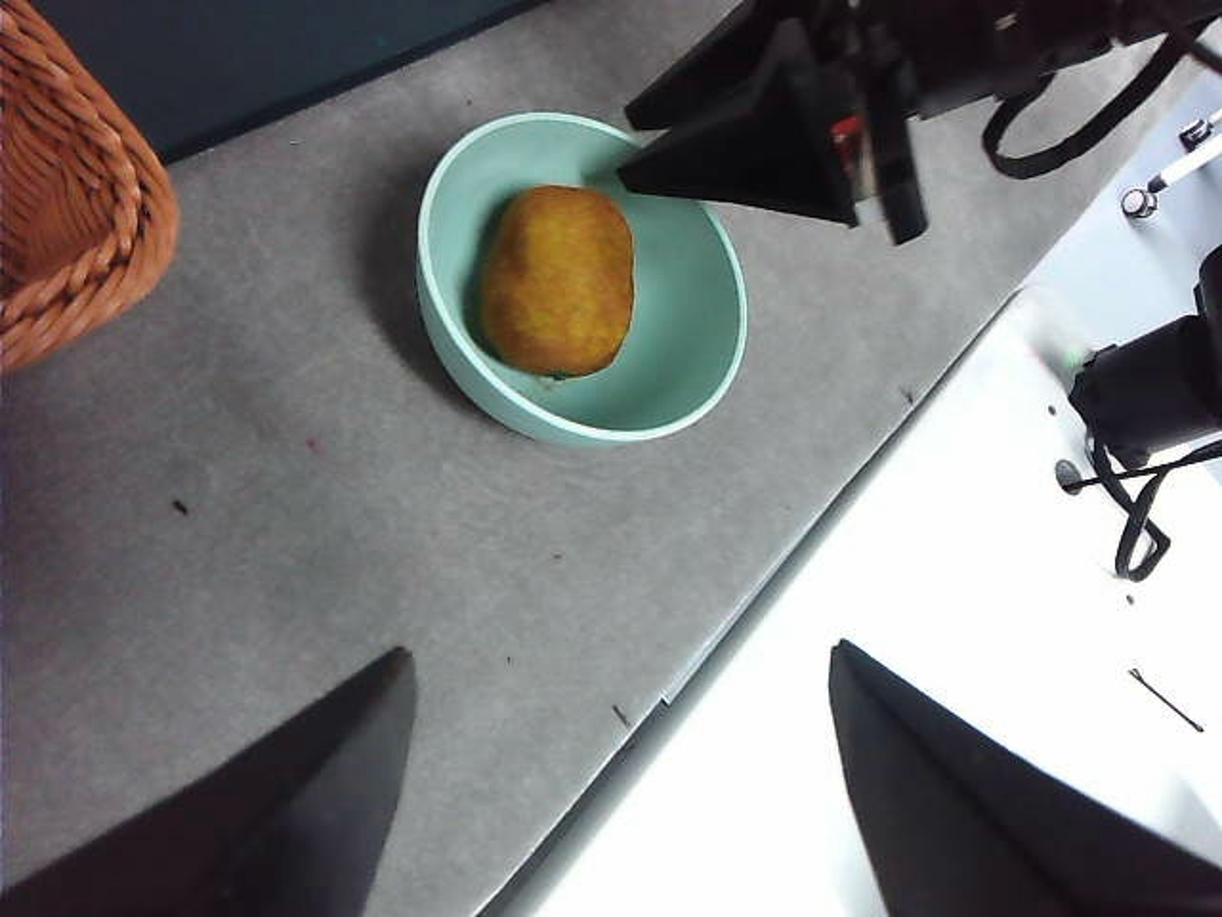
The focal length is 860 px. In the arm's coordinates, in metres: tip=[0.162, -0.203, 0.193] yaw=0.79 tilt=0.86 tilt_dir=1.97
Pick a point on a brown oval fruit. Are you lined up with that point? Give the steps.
Brown oval fruit: at (556, 277)
Going straight down, the gripper lands at: (398, 766)
Error right in the image: about 0.028 m
Error up in the image: about 0.155 m
Image right, in the arm's axes = (cos(yaw), sin(yaw)) = (cos(0.79), sin(0.79)) = (0.704, 0.710)
Image up, in the arm's axes = (-sin(yaw), cos(yaw)) = (-0.710, 0.704)
Move = error right * image right + error up * image up = 0.028 * (0.704, 0.710) + 0.155 * (-0.710, 0.704) = (-0.090, 0.129) m
Goal = tip + move = (0.162, -0.203) + (-0.090, 0.129) = (0.072, -0.074) m
Length of the move = sqrt((-0.090)^2 + 0.129^2) = 0.157 m
Lined up (within 0.02 m)? 0.157 >= 0.02, so no
